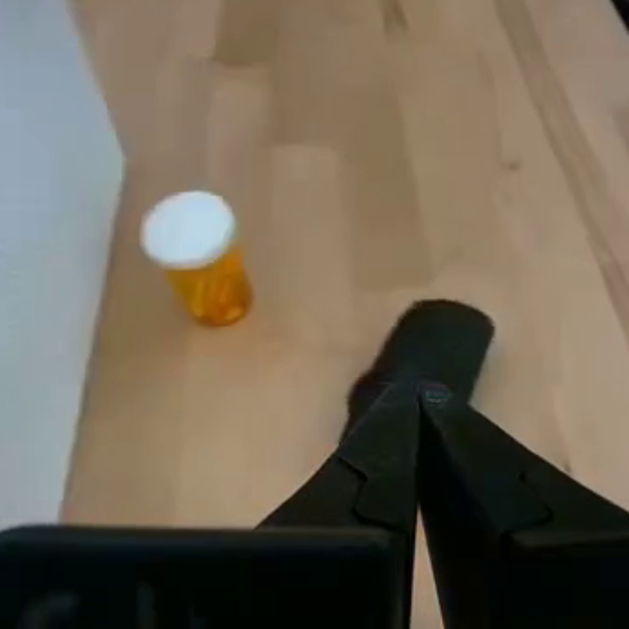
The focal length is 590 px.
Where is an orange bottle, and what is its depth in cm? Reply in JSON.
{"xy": [187, 223], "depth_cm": 28.8}
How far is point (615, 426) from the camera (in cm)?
28.5
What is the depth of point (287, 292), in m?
0.342
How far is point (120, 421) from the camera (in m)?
0.304
